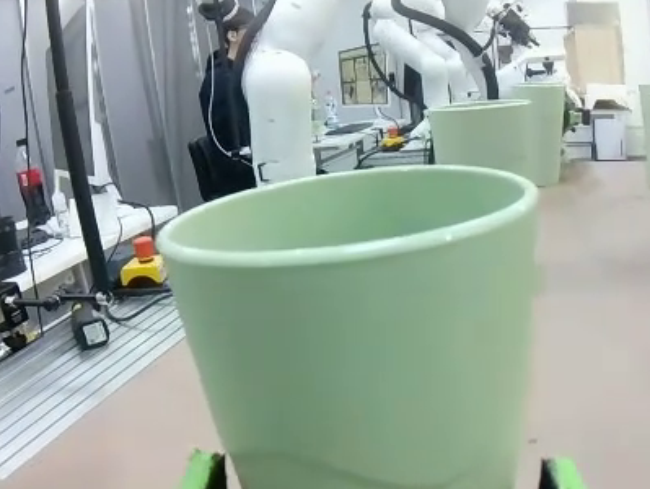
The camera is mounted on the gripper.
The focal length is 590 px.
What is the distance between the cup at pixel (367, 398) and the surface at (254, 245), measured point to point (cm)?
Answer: 6.9 centimetres
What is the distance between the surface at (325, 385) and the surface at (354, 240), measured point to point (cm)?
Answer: 7.6 centimetres
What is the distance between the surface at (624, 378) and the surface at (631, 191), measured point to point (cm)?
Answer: 58.0 centimetres
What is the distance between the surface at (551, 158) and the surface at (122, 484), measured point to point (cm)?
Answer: 80.6 centimetres
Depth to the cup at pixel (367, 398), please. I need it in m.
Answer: 0.108 metres
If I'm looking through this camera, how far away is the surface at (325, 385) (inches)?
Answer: 4.3 inches
